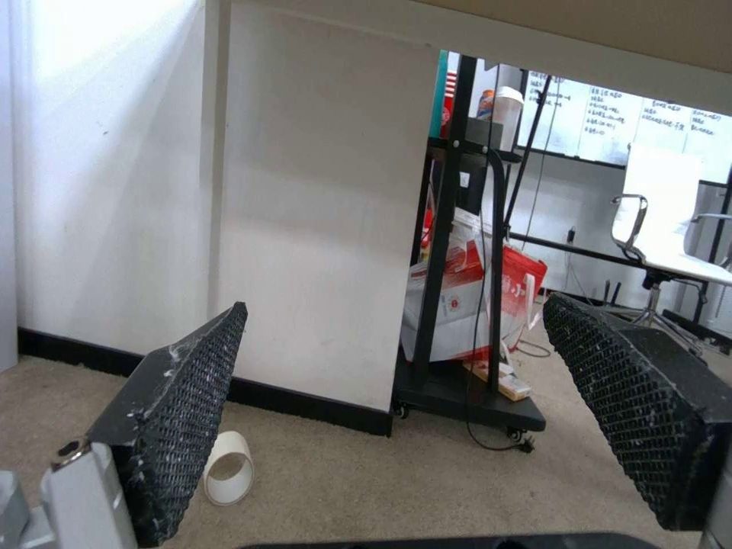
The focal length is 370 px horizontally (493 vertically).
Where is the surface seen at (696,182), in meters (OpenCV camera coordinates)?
(2.046, -0.453, 2.279)

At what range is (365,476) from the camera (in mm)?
767

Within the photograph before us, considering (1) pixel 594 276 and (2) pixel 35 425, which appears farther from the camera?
(1) pixel 594 276

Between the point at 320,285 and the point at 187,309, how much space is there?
0.310m

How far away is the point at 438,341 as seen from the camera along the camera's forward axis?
3.282 ft

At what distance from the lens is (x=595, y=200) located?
2728 millimetres

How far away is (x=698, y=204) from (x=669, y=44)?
8.585 ft

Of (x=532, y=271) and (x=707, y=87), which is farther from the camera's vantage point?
(x=532, y=271)

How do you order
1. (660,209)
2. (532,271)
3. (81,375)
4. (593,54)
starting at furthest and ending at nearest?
(660,209), (532,271), (81,375), (593,54)

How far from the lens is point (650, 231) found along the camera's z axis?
233.8 cm

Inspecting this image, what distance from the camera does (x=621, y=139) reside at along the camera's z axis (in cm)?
241.4

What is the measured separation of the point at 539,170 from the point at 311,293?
2.431 m

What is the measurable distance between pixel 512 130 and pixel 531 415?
1.872 ft

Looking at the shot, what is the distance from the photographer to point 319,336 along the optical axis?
2.798 feet

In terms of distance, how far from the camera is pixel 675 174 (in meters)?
2.272

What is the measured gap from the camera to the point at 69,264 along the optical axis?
83.3cm

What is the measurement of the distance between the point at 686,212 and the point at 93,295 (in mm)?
3031

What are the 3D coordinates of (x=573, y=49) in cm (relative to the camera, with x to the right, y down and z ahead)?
(37.1, -31.0, 66.0)

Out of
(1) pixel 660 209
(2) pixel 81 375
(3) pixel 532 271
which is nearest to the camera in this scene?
(2) pixel 81 375

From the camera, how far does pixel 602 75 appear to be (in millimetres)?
669

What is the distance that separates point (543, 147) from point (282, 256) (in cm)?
222.0

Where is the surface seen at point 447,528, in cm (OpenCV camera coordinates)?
(15.7, 35.3, 70.5)

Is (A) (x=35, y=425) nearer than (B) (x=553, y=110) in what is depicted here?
Yes
